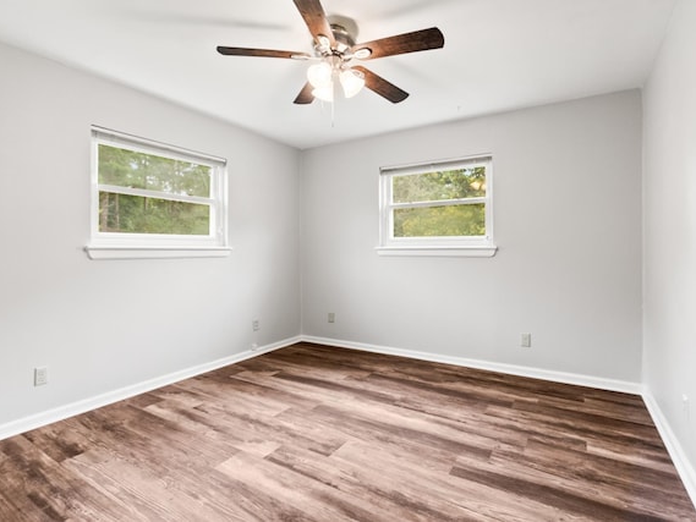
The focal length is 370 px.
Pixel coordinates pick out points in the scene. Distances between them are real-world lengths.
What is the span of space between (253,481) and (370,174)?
3146 millimetres

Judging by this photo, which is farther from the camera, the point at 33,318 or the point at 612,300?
the point at 612,300

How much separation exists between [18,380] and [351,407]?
6.92ft

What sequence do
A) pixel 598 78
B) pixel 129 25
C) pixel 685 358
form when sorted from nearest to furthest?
pixel 685 358
pixel 129 25
pixel 598 78

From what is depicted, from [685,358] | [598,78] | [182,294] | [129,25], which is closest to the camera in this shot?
[685,358]

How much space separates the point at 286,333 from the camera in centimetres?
444

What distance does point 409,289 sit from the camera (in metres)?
3.85

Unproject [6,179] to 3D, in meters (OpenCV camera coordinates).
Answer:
(-2.07, -0.50, 2.30)

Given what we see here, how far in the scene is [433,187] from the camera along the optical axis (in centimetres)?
378

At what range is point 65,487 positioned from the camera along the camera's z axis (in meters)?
1.76

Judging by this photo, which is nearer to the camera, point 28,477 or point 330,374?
point 28,477

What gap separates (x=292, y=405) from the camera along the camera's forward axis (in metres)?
2.68

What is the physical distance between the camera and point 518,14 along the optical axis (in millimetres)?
1944

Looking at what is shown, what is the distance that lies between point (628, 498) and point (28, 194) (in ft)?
12.0

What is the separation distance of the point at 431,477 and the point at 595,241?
7.61ft

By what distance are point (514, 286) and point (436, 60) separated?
2007mm

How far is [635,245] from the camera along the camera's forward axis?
278 cm

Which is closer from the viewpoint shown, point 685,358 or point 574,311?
point 685,358

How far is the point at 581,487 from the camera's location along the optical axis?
5.48ft

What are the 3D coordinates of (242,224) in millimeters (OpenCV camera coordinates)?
(-1088, -382, 3844)

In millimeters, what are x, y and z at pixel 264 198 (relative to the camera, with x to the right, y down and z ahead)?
(-917, -692, 4095)

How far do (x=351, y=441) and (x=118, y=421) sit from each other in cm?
156

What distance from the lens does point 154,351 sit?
309cm
